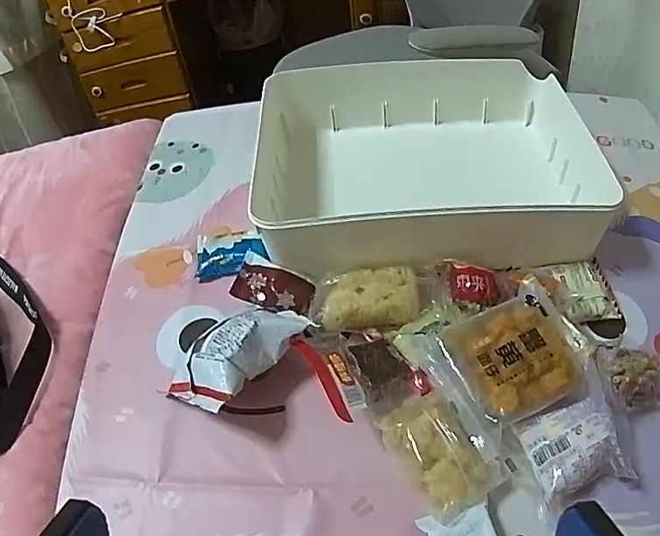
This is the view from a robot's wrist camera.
**Question:** What's the distance to the point at <360, 467> from the camera position? Report lengths in centimetres. Leave out the unit.
**Answer:** 37.1

**Question:** Depth estimate for the point at <178, 487>, please. Report lengths in centimetres. Leave out the unit.
**Answer:** 37.3

**Question:** When you look at this picture and think about how far things are from the camera, which would you say is nearer, the point at <51, 2> or the point at <636, 333>?
**Answer:** point at <636, 333>

**Question:** Estimate how far the point at <360, 467> lies from the point at <178, 487> in the physical scene. Report lengths in centimetres. Leave out the unit.
**Answer:** 14.1

**Question:** Now find how far the point at <51, 2> is from the point at <303, 521>. Report lengths in centimetres. Leave out the unit.
**Answer:** 150.1

**Question:** Could you estimate how far the point at <173, 356> is from the camera? Report lengths in centimetres. Leave out the unit.
**Answer:** 45.1

**Question:** Depth estimate for the point at <303, 521>, please. Report lengths in centimetres. Leave out the unit.
**Answer:** 34.8

**Question:** What's the depth of the point at <432, 506> in this frame? Report lengths in centimetres. Leave out the unit.
**Answer:** 33.2

